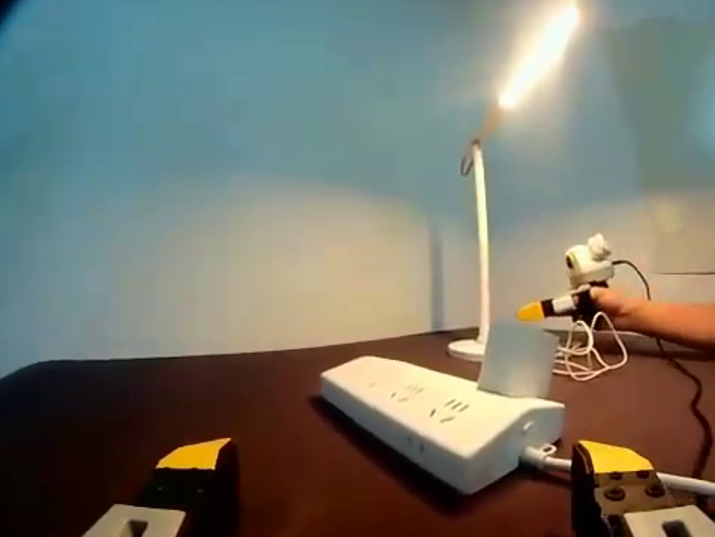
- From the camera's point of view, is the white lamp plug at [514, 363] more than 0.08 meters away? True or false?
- true
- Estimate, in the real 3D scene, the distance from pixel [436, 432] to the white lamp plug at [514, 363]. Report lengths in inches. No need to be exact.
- 3 inches
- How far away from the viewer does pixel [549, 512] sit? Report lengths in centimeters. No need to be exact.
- 9 centimeters
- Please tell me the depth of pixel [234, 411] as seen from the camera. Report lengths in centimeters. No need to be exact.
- 26 centimeters
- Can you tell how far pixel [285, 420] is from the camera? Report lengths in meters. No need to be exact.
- 0.24 meters
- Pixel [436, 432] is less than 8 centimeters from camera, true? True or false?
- false
